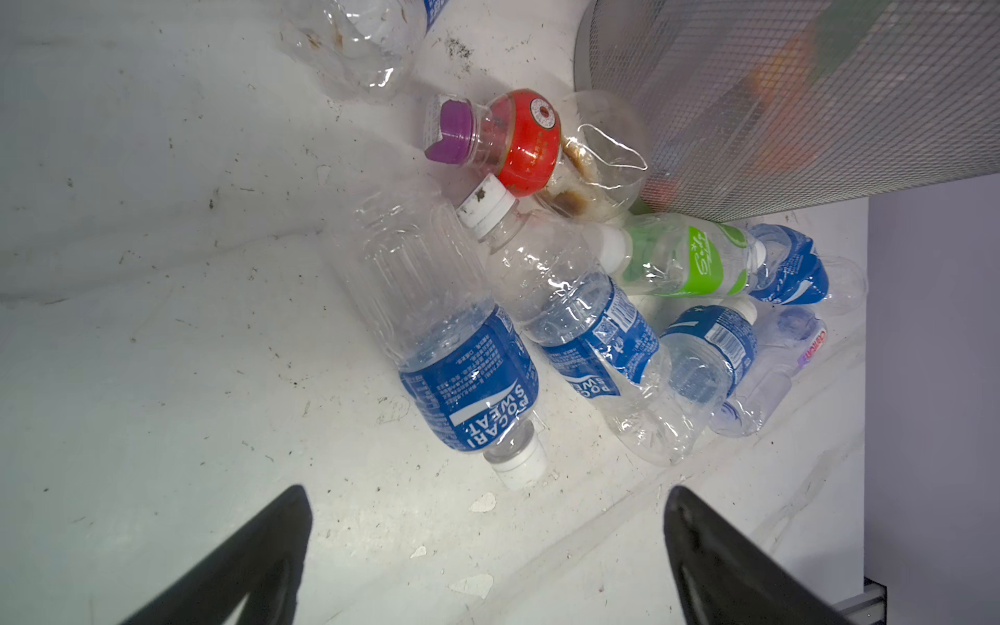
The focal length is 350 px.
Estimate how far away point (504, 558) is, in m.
0.232
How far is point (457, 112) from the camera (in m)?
0.183
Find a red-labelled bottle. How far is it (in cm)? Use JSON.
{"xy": [501, 137], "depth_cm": 19.2}
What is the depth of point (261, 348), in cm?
17.5
